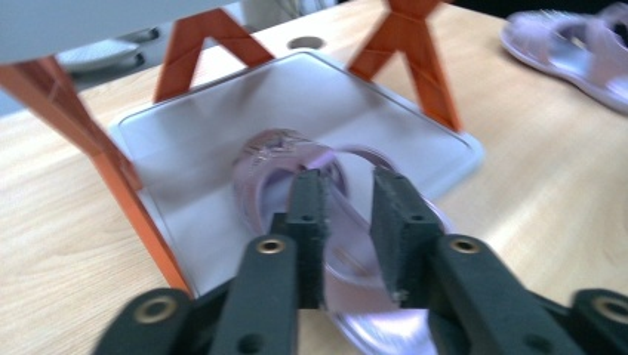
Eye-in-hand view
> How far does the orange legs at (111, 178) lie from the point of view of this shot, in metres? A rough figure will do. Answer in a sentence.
The distance between the lens and the orange legs at (111, 178) is 0.16 metres.
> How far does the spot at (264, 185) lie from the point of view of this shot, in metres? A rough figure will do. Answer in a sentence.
The distance between the lens and the spot at (264, 185) is 0.15 metres.
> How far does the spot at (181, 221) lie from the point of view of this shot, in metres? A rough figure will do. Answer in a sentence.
The distance between the lens and the spot at (181, 221) is 0.22 metres.
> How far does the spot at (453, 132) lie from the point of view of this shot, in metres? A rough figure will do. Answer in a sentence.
The distance between the lens and the spot at (453, 132) is 0.27 metres.
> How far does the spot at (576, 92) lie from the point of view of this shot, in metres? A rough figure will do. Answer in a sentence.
The distance between the lens and the spot at (576, 92) is 0.32 metres.
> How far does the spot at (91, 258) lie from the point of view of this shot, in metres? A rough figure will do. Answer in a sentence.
The distance between the lens and the spot at (91, 258) is 0.22 metres.
